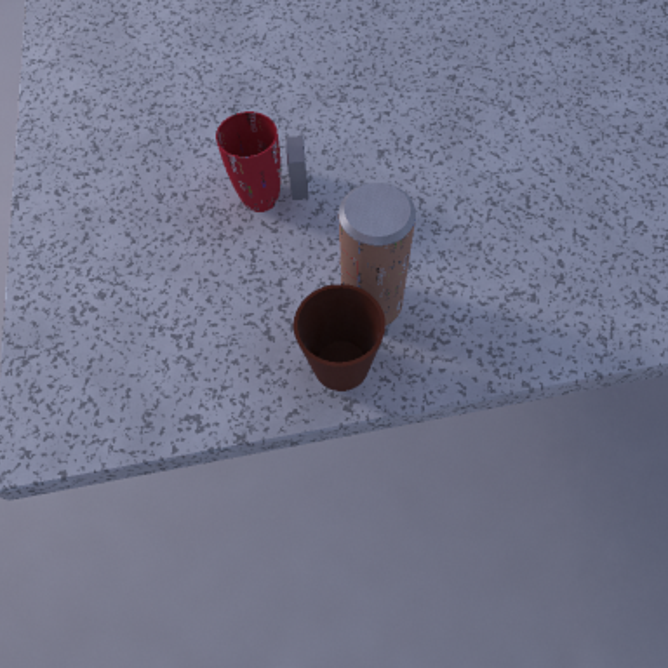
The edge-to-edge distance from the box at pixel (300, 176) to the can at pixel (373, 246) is 103 mm.
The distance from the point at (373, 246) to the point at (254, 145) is 214 mm.
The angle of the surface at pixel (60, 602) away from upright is 90°.
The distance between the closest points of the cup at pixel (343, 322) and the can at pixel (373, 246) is 4 mm.
